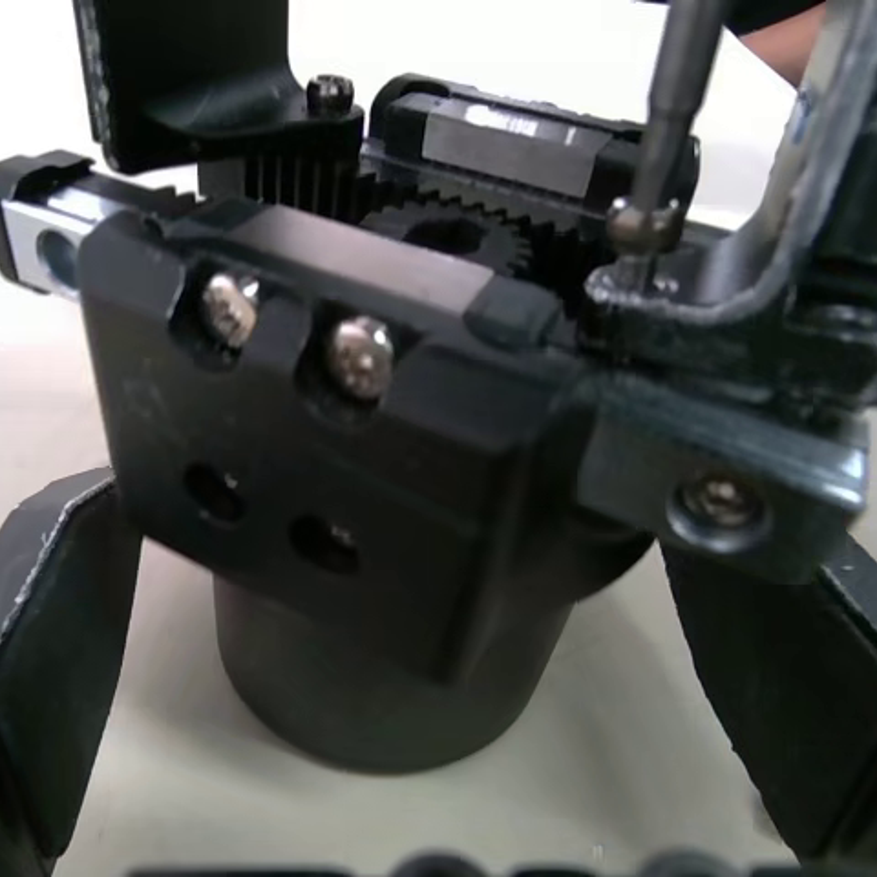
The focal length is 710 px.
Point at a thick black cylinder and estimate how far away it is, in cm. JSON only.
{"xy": [329, 695], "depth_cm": 8.4}
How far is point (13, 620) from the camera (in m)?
0.06
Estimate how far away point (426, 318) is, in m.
0.05
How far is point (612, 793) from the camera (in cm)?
8.8
